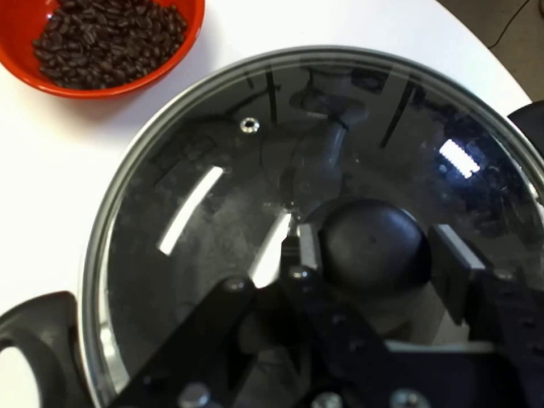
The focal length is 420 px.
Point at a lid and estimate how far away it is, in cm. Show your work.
Location: (319, 126)
Edge pixels: (87, 253), (526, 141)
Size in pixels = √((526 - 87)² + (253 - 141)²) = 453 px
Actual size ≈ 23.9 cm
Depth = focal length · actual size / size in pixels = 420 · 23.9 / 453 = 22.2 cm
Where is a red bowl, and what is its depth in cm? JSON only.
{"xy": [14, 17], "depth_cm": 32.5}
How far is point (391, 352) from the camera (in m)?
0.09
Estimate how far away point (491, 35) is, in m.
1.37
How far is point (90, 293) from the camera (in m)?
0.20
